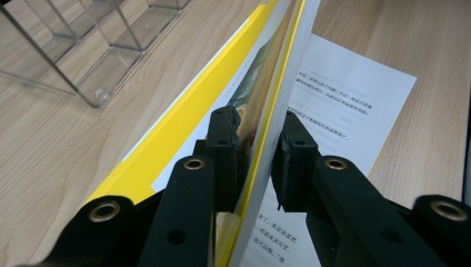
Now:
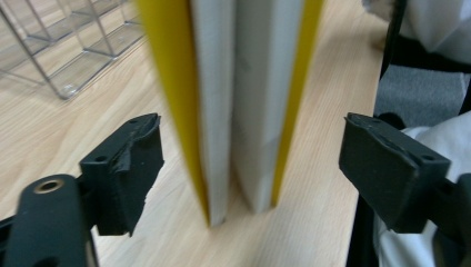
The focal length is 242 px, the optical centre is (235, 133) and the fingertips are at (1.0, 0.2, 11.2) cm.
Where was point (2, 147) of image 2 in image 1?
[45, 165]
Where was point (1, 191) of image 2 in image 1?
[49, 217]
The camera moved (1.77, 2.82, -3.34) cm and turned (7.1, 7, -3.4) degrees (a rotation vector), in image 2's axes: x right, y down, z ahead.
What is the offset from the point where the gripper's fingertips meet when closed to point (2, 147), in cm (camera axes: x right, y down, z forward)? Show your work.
Match in image 1: (45, 165)
Lens distortion: small
Without the rotation = (45, 165) rotated by (-7.1, -7, 3.4) degrees = (-16, 188)
Disparity in y = 188 - 147 = 41 px
Pixels from centre = 188 - 133 = 55 px
Depth = (focal length × move down - pixels from centre × move ahead) / disparity = (242 × 2.82 - 55 × (-3.34)) / 41 = (682.44 - (-183.7)) / 41 = 866.14 / 41 = 21.1 cm
Right of the camera ≈ -20.5 cm
Down from the camera ≈ 1.2 cm
Offset = (right, down, depth) - fingertips = (-20.5, 1.2, 21.1) - (1.0, 0.2, 11.2) = (-21.5, 1.0, 9.9) cm
If I closed now, would that point be between the fingertips? no
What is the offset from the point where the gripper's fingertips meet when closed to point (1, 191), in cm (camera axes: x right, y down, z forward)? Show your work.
Match in image 1: (49, 217)
Lens distortion: small
Without the rotation = (49, 217) rotated by (-7.1, -7, 3.4) degrees = (-22, 250)
Disparity in y = 250 - 191 = 59 px
Pixels from centre = 250 - 133 = 117 px
Depth = (focal length × move down - pixels from centre × move ahead) / disparity = (242 × 2.82 - 117 × (-3.34)) / 59 = (682.44 - (-390.78)) / 59 = 1073.22 / 59 = 18.2 cm
Right of the camera ≈ -17.8 cm
Down from the camera ≈ 4.4 cm
Offset = (right, down, depth) - fingertips = (-17.8, 4.4, 18.2) - (1.0, 0.2, 11.2) = (-18.8, 4.2, 7.0) cm
If I closed now, would that point be between the fingertips? no
